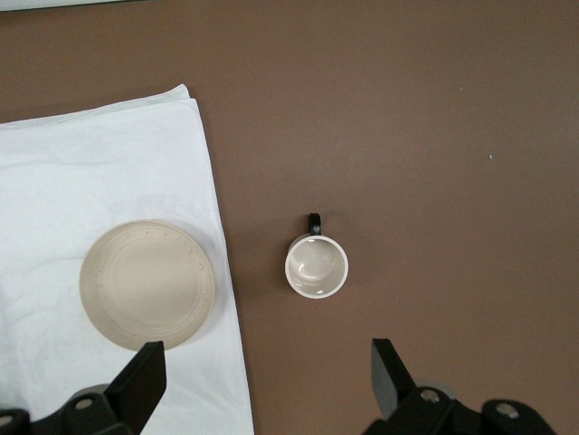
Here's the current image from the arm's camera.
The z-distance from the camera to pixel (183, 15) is 58.1 cm.
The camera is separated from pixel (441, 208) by 60.8 cm.
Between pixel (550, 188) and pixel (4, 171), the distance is 94.0 cm.
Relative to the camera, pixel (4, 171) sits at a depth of 58.8 cm.
